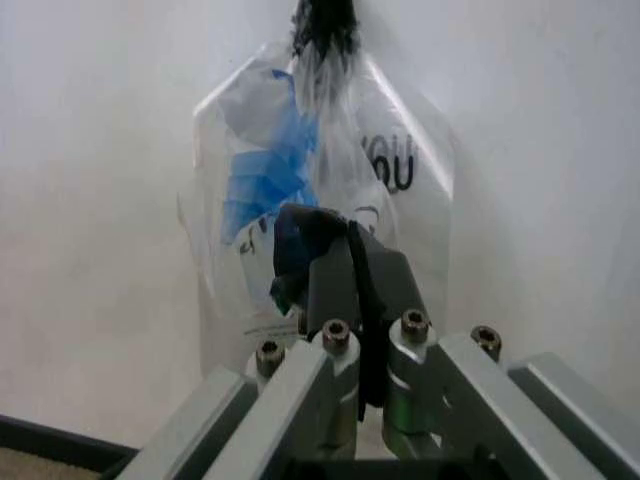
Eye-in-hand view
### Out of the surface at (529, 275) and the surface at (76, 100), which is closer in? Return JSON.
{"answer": "surface at (529, 275)"}

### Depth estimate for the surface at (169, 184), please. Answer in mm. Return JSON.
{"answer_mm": 484}

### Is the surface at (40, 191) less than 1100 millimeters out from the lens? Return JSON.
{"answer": true}

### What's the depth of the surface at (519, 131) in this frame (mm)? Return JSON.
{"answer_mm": 398}

